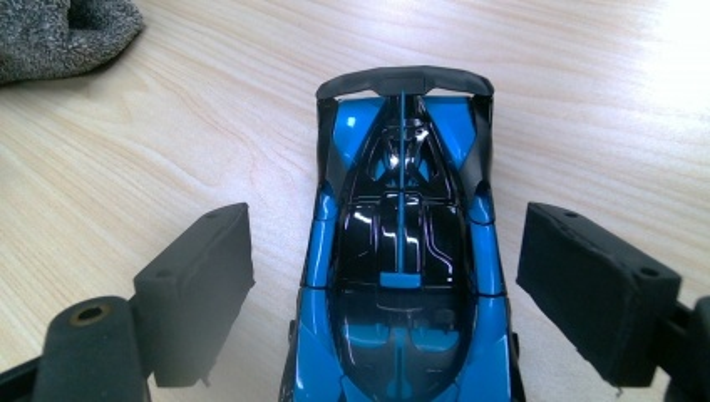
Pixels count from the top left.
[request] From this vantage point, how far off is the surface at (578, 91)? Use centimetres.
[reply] 17.6 cm
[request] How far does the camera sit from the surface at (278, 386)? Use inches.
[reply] 4.9 in
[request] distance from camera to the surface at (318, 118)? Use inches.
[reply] 5.7 in
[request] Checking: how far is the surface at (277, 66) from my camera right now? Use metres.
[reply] 0.207 m
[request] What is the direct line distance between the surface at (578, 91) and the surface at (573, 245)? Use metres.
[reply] 0.135 m
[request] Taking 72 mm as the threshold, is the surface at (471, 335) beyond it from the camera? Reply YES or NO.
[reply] YES
